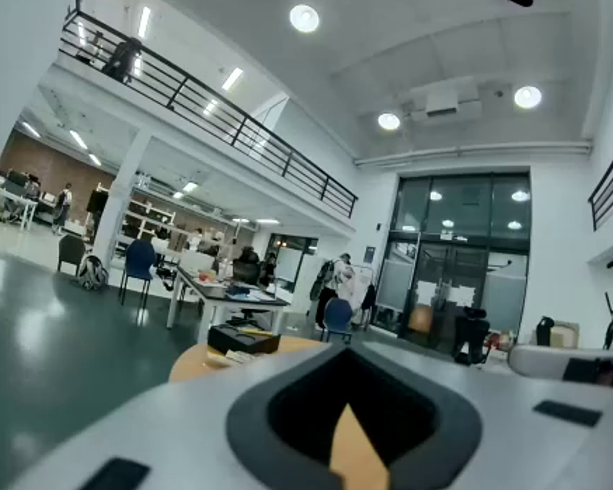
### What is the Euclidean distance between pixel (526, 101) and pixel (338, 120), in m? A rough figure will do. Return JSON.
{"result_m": 4.23}

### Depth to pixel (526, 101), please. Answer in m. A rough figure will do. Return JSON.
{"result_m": 1.99}

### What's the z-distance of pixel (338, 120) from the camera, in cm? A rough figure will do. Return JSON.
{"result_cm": 493}

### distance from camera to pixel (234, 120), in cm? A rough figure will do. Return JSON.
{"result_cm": 347}

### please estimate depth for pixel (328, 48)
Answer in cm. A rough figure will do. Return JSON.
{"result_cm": 331}

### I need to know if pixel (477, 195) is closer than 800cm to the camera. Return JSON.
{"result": true}

